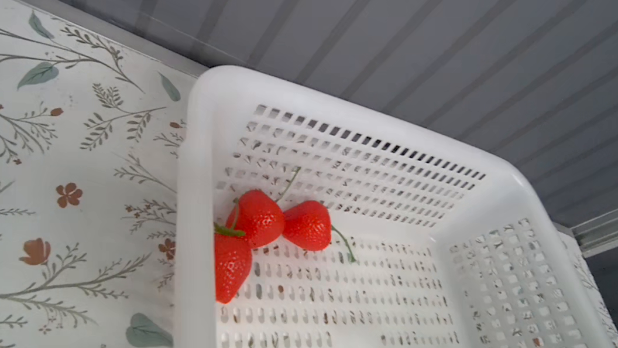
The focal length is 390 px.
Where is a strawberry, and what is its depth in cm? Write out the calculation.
Pixel: (257, 214)
Endpoints: (237, 201), (277, 237)
Apparent size = √((277 - 237)² + (237 - 201)²) = 54 px
Actual size ≈ 3.8 cm
Distance from the camera = focal length × actual size / apparent size = 390 × 3.8 / 54 = 27.4 cm
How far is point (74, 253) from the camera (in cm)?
24.4
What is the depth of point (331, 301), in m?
0.322
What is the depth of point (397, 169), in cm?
34.0
